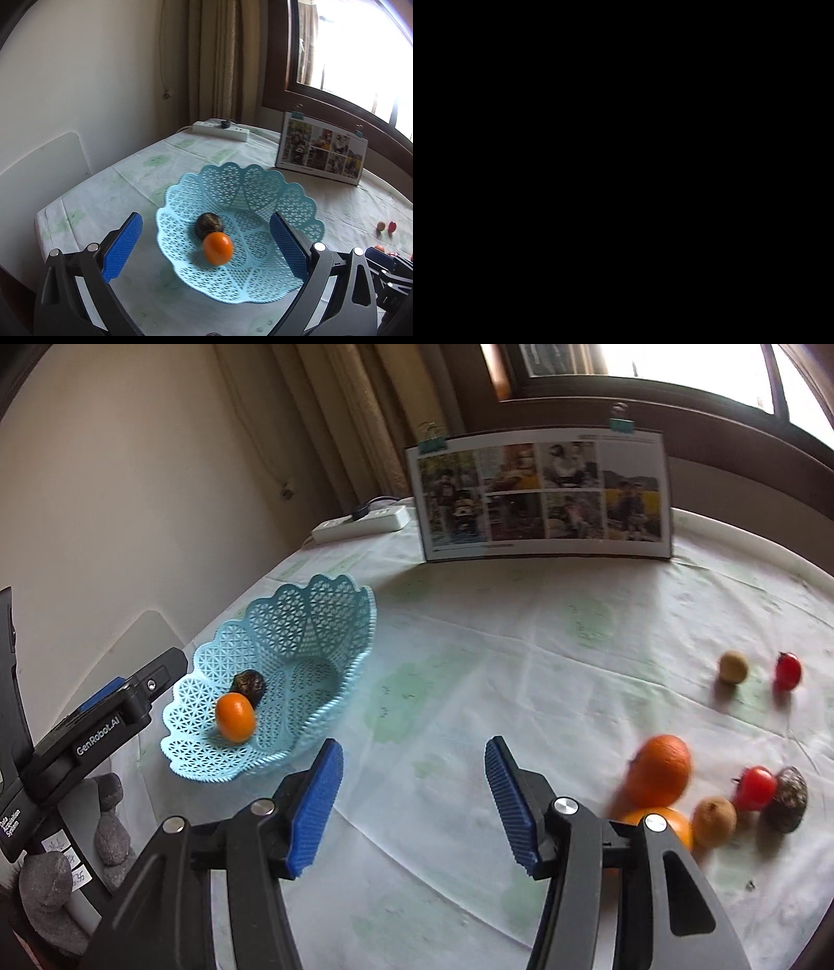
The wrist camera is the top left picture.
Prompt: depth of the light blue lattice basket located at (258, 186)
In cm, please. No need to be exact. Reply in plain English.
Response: Measured from the camera, the light blue lattice basket located at (258, 186) is 26 cm away.

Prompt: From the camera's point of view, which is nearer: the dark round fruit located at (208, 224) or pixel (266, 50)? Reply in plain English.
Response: Between pixel (266, 50) and the dark round fruit located at (208, 224), the nearer to the camera turns out to be the dark round fruit located at (208, 224).

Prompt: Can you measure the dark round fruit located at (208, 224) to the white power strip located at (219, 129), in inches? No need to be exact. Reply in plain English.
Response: The estimated distance from the white power strip located at (219, 129) to the dark round fruit located at (208, 224) is 14 in.

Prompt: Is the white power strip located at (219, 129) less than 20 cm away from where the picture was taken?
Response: no

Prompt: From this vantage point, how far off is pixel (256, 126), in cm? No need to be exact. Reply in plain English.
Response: Pixel (256, 126) lies at roughly 85 cm from the camera.

